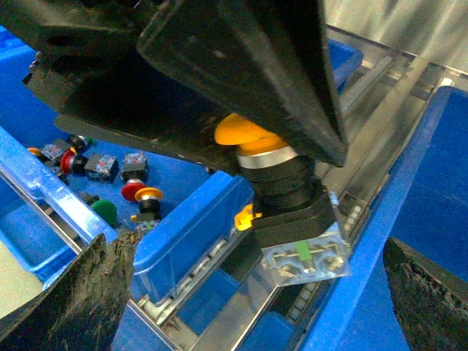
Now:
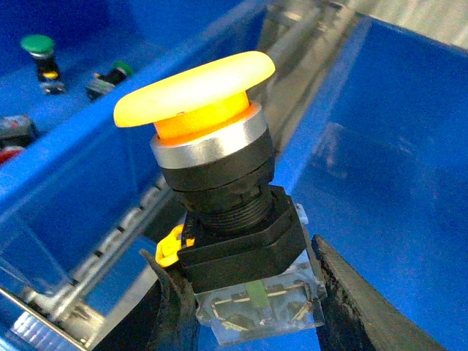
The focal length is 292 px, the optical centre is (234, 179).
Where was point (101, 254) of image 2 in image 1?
[193, 277]
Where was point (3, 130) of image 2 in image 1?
[126, 165]
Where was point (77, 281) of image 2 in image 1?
[174, 297]
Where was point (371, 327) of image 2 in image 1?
on the gripper
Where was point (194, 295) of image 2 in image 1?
on the gripper
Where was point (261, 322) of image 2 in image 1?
moved
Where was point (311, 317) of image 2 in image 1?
on the gripper
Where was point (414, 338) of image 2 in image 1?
on the gripper
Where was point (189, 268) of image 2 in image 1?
on the gripper
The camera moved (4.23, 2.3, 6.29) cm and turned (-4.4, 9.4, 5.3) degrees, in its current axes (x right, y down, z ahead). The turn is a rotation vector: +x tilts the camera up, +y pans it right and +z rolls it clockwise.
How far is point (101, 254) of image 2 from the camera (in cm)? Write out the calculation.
Same point in image 1: (193, 277)
Lens distortion: small
With the camera's turn undone = (193, 277) rotated by (4.4, -9.4, -5.3) degrees = (153, 261)
Disparity in x = 153 - 101 = 52 px
Pixels from centre = 153 - 234 = -81 px
Depth = (focal length × move right - pixels from centre × move ahead) / disparity = (292 × 4.23 - (-81) × 6.29) / 52 = (1235.16 - (-509.49)) / 52 = 1744.65 / 52 = 33.6 cm
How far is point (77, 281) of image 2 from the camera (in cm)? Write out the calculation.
Same point in image 1: (174, 297)
Lens distortion: small
With the camera's turn undone = (174, 297) rotated by (4.4, -9.4, -5.3) degrees = (135, 284)
Disparity in x = 135 - 77 = 58 px
Pixels from centre = 135 - 234 = -99 px
Depth = (focal length × move right - pixels from centre × move ahead) / disparity = (292 × 4.23 - (-99) × 6.29) / 58 = (1235.16 - (-622.71)) / 58 = 1857.87 / 58 = 32.0 cm
